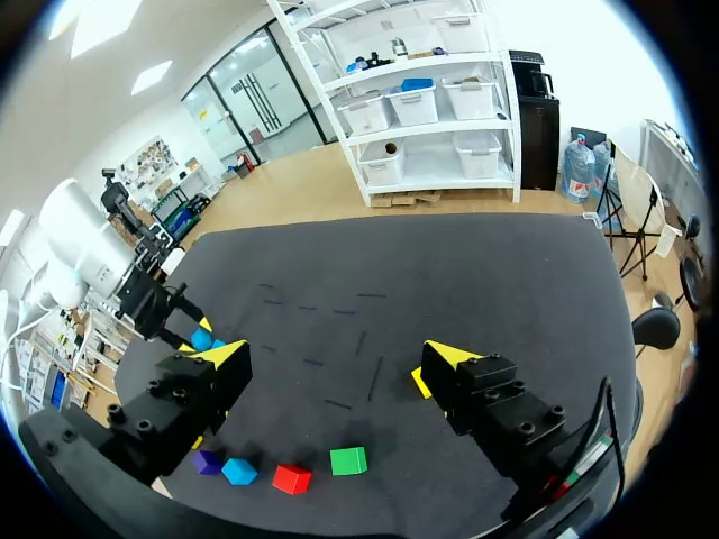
Input: Need to know how much deeper pixel (276, 211) is than pixel (526, 155).
Options: 1.34 m | 0.73 m
Output: 1.34 m
Input: I'd like the distance from the camera to pixel (167, 238).
Options: 3.08 m | 2.03 m
Output: 3.08 m
Input: Need depth of pixel (236, 154) from the camera.
Options: 8.20 m | 4.15 m | 2.10 m
Output: 4.15 m
Input: depth of pixel (343, 204)
Options: 2.01 m | 1.25 m | 5.19 m | 3.23 m
Output: 2.01 m
Input: How far into the scene is pixel (334, 301), counting from the camera?
Options: 0.24 m | 0.36 m
Output: 0.36 m
Input: Estimate depth: pixel (520, 292).
Options: 0.54 m | 0.36 m | 0.25 m
Output: 0.25 m
Input: Give an estimate of the distance between pixel (334, 301) and pixel (520, 292).
Options: 0.14 m | 0.27 m | 0.07 m | 0.04 m
Output: 0.27 m
